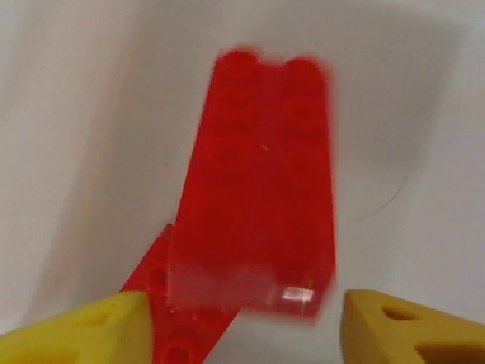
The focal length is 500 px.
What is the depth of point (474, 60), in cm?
15.6
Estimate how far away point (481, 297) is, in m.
0.162
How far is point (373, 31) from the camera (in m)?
0.157
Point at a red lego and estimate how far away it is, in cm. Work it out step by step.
Location: (186, 332)
Opposite edges: (126, 284), (213, 346)
Size in pixels = √((213 - 126)² + (346 - 284)²) = 107 px
Real size ≈ 3.1 cm
Distance = focal length · real size / size in pixels = 500 · 3.1 / 107 = 14.5 cm
